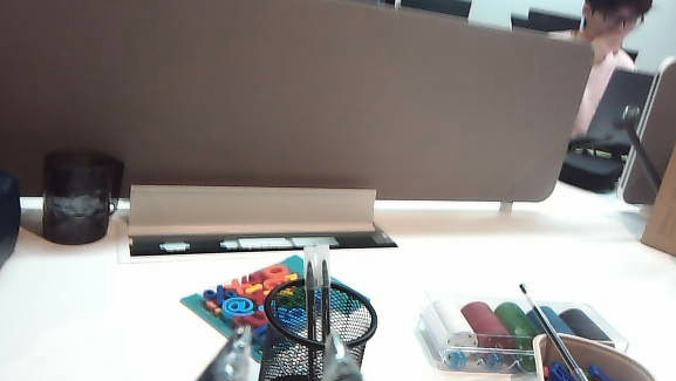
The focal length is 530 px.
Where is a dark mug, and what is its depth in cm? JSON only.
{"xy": [76, 197], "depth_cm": 63.0}
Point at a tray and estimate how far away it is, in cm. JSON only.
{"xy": [621, 367], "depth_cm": 52.0}
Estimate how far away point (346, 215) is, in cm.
83.9
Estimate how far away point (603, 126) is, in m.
1.543
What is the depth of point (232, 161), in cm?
77.8
